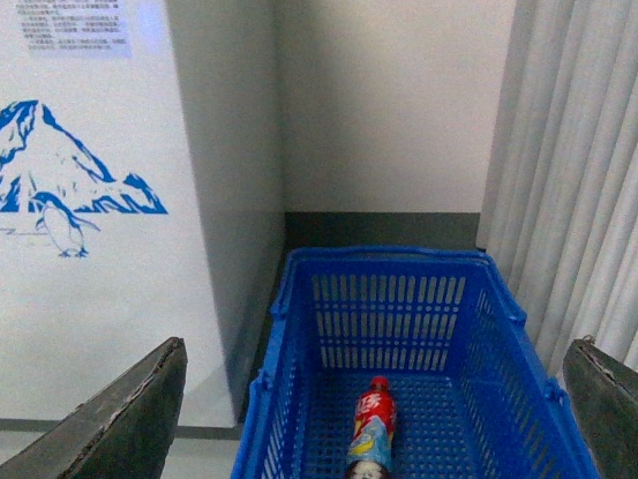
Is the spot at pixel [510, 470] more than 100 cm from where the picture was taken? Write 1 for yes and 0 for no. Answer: 0
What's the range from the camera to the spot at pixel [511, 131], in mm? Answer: 831 mm
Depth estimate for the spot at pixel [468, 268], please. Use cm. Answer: 66.7 cm
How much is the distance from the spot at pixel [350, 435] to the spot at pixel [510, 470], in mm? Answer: 240 mm
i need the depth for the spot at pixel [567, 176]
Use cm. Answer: 63.7 cm
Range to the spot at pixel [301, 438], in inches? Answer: 25.2 in
